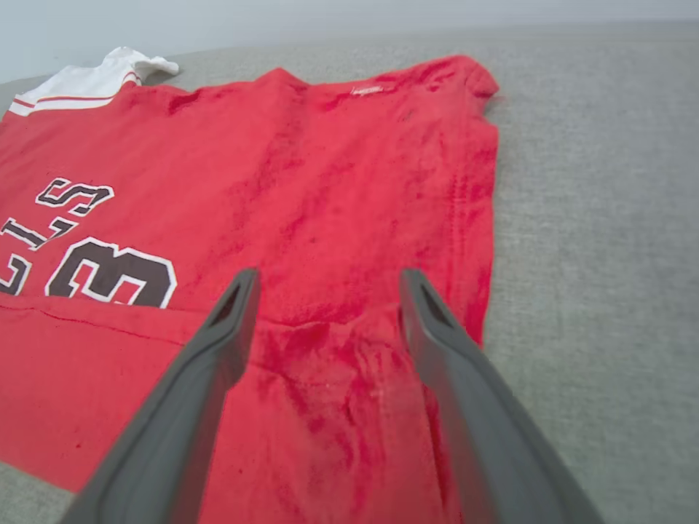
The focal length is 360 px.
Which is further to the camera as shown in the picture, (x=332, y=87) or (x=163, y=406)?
(x=332, y=87)

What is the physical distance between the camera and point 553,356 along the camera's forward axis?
13.1 centimetres

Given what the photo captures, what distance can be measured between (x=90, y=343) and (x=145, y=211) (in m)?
0.081

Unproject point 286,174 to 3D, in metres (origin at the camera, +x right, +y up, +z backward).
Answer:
(-0.035, 0.049, -0.194)

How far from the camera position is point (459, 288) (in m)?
0.144

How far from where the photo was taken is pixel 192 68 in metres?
0.311

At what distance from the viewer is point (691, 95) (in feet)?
0.632

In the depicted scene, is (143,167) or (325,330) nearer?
(325,330)

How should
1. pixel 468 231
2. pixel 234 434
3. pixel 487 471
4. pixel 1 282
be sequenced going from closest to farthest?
pixel 487 471 < pixel 234 434 < pixel 468 231 < pixel 1 282

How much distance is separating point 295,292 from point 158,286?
0.073 m

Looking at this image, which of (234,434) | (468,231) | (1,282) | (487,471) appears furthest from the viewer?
(1,282)

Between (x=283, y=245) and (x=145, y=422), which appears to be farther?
(x=283, y=245)

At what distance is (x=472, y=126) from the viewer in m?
0.171

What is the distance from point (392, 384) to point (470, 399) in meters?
0.061

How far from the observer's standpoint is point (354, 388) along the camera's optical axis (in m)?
0.130

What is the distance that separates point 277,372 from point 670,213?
0.578 feet

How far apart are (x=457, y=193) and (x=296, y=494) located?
5.28 inches

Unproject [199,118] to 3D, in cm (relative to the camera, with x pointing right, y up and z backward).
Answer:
(-10.5, 10.1, -24.2)

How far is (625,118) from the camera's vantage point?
0.616 ft

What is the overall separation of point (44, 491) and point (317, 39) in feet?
1.773

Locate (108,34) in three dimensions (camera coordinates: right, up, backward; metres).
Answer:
(-0.400, 0.380, -0.547)

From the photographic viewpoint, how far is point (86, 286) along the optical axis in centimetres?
17.7

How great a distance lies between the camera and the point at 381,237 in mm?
157
